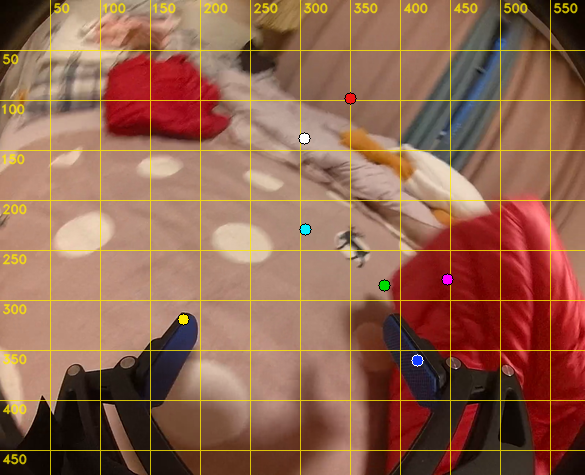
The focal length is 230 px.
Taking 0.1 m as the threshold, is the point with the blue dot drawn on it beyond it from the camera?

nope

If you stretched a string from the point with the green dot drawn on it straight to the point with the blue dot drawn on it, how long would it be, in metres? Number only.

0.247

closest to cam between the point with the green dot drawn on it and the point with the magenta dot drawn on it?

point with the magenta dot drawn on it

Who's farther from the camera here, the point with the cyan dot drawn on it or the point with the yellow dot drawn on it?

point with the cyan dot drawn on it

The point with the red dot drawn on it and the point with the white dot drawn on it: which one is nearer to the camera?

point with the white dot drawn on it

